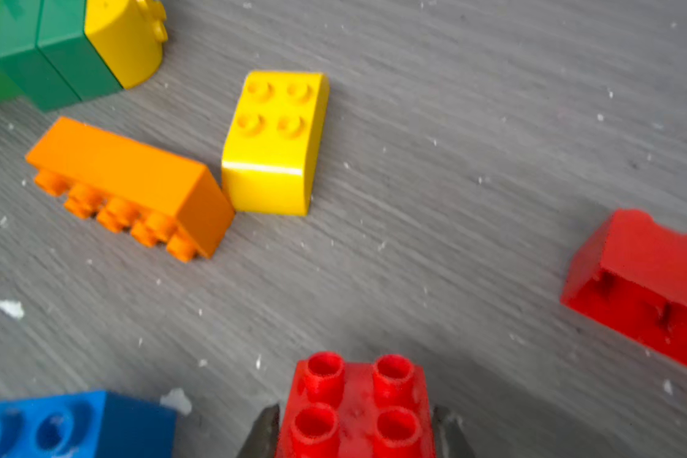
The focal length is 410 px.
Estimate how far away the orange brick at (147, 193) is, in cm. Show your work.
Actual size ≈ 7.0 cm
Edge pixels: (33, 147), (227, 226)
Apparent size = √((227 − 33)² + (226 − 147)²) = 209 px
Distance from the camera = focal length × actual size ÷ apparent size = 410 × 7.0 ÷ 209 = 13.7 cm
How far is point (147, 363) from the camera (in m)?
0.13
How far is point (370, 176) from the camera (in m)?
0.16
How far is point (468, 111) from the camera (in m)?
0.18
